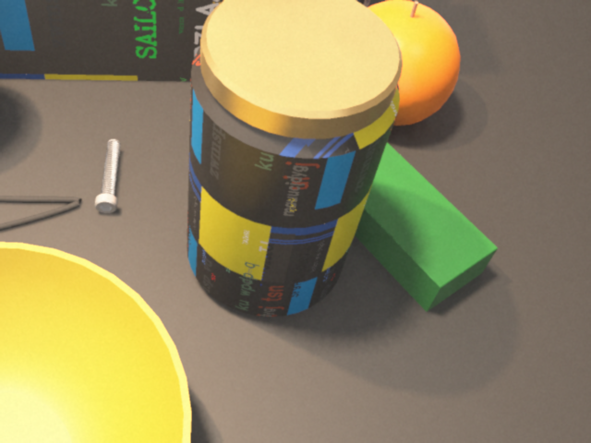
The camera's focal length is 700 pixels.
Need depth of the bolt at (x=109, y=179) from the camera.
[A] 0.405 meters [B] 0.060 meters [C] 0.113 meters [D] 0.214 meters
[A]
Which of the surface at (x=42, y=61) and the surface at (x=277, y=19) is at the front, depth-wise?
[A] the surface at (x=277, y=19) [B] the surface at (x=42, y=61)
[A]
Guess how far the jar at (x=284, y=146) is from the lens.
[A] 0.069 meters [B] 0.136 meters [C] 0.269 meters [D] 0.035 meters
[C]
